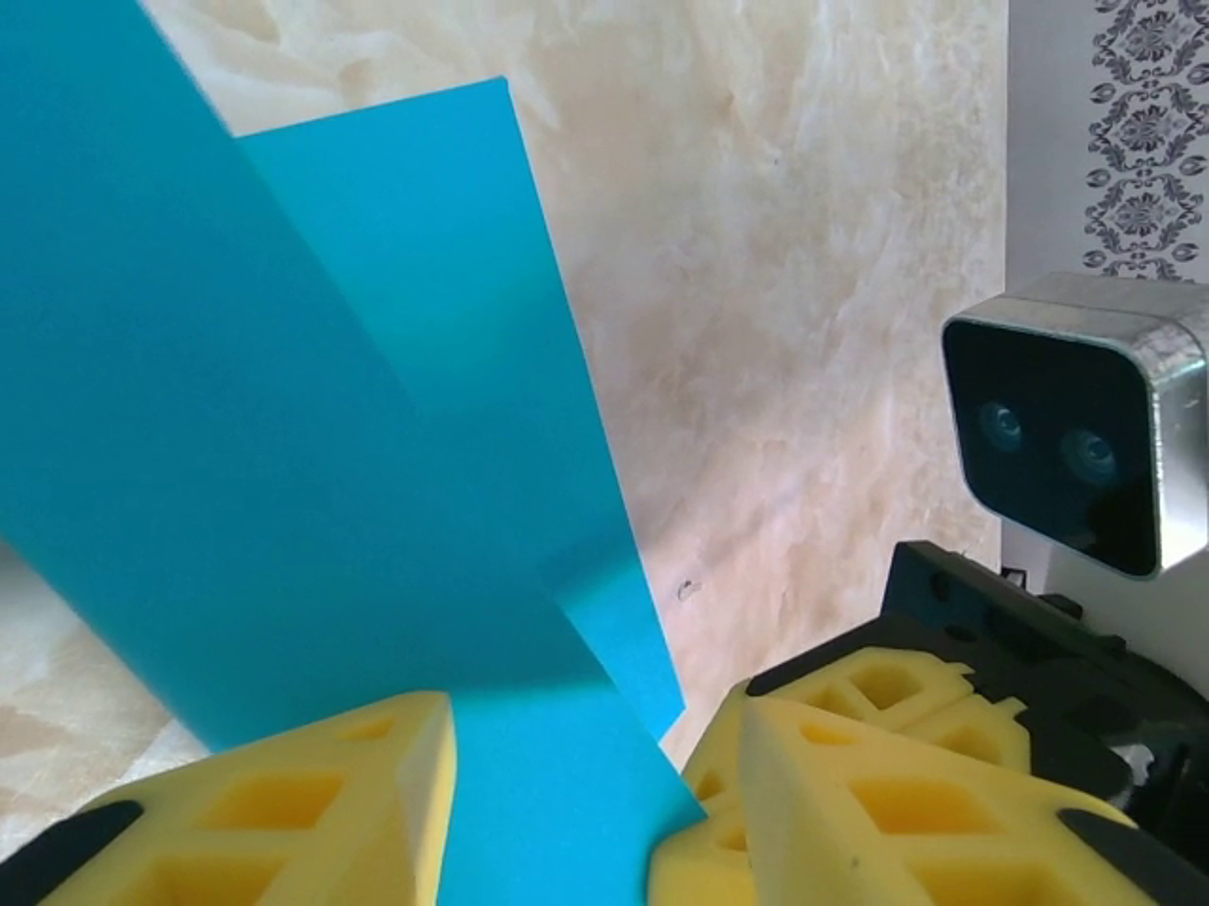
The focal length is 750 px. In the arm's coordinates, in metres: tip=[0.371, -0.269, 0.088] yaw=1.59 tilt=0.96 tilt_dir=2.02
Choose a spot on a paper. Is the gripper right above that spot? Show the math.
Paper: at (248, 376)
Spot straight below the gripper: (547, 711)
Error right in the picture ≈ -0.031 m
Error up in the picture ≈ 0.044 m
Picture right, in the arm's axes = (cos(yaw), sin(yaw)) = (cos(1.59), sin(1.59)) = (-0.019, 1.000)
Picture up, in the arm's axes = (-sin(yaw), cos(yaw)) = (-1.000, -0.019)
Move = error right × picture right + error up × picture up = -0.031 × (-0.019, 1.000) + 0.044 × (-1.000, -0.019) = (-0.043, -0.032) m
Goal = tip + move = (0.371, -0.269) + (-0.043, -0.032) = (0.328, -0.301) m
Distance to move = √((-0.043)² + (-0.032)²) = 0.054 m
Lined up (within 0.02 m)? 0.054 ≥ 0.02, so no
